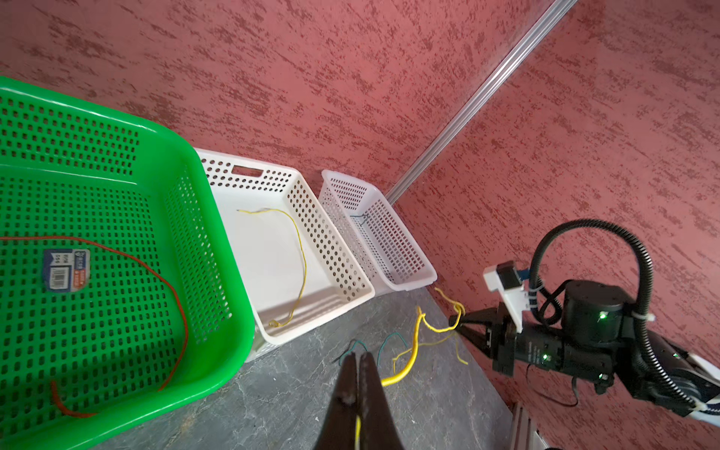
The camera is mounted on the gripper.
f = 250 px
Relative to the camera, pixel 284,345 sits at a depth of 396 mm.
Pixel 585,96 lies at a distance from pixel 586,366 of about 680 mm.
The segment joining pixel 482,347 and pixel 96,146 has a length of 637 mm.
The camera is separated from pixel 585,96 by 679 mm.
